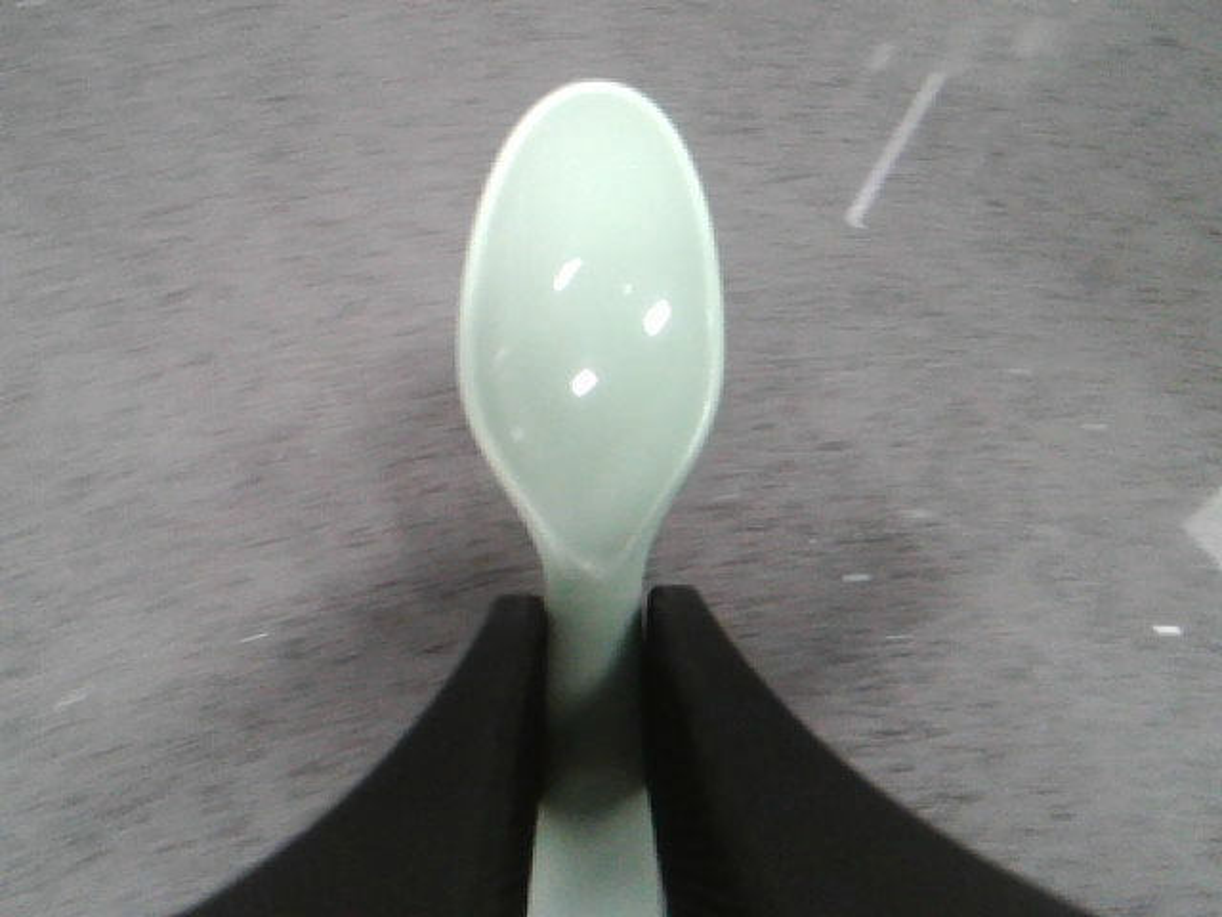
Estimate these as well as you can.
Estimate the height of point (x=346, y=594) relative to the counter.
0.0 centimetres.

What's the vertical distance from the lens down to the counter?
28.0 centimetres.

